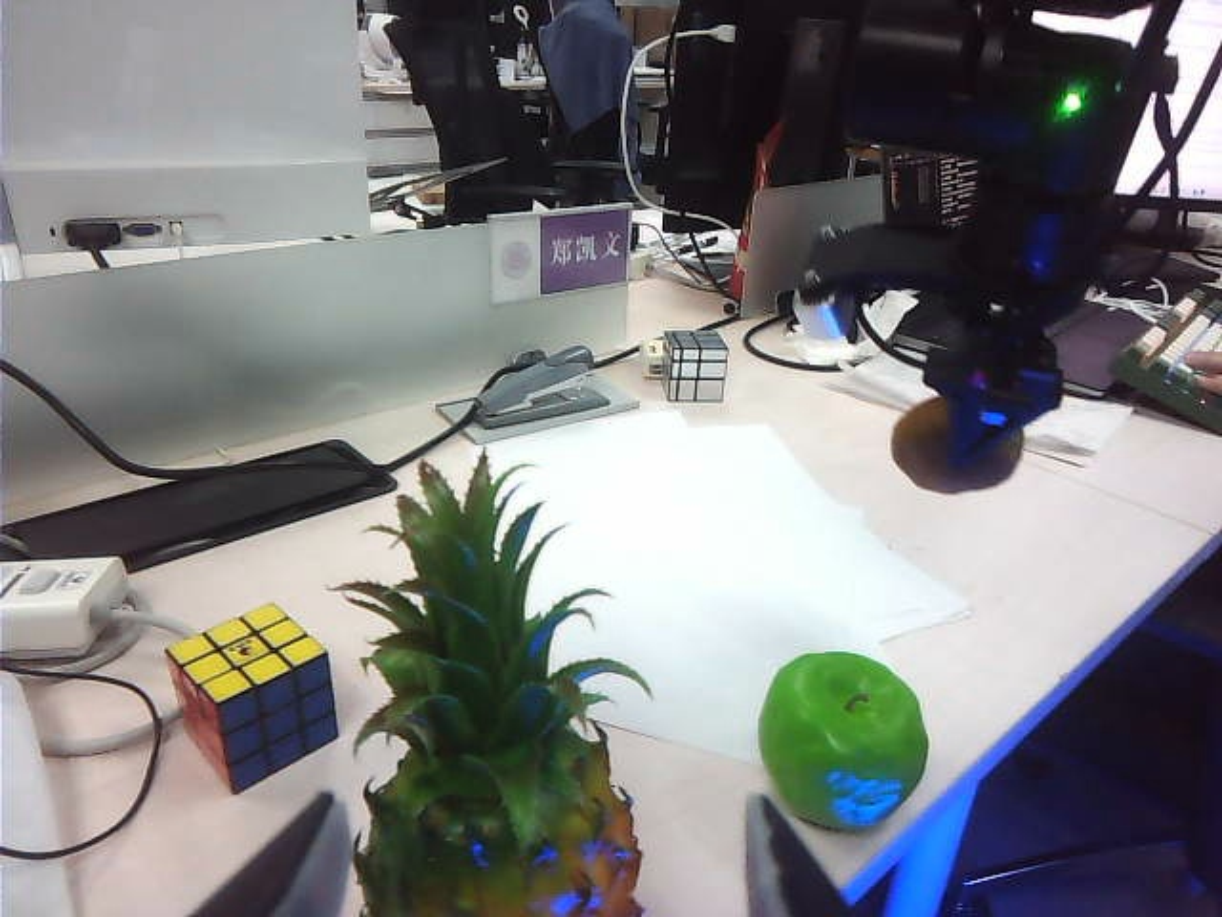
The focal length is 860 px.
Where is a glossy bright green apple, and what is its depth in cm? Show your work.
Location: (842, 726)
Opposite edges: (815, 820), (869, 659)
Apparent span = sqrt((869 - 815)**2 + (820 - 659)**2) = 170 px
Real span ~ 8.1 cm
Depth = focal length * real span / apparent span = 860 * 8.1 / 170 = 41.0 cm
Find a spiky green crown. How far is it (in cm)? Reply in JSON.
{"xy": [482, 715], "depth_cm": 26.8}
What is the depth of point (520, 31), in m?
4.27
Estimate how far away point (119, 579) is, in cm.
52.3
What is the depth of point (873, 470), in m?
0.77
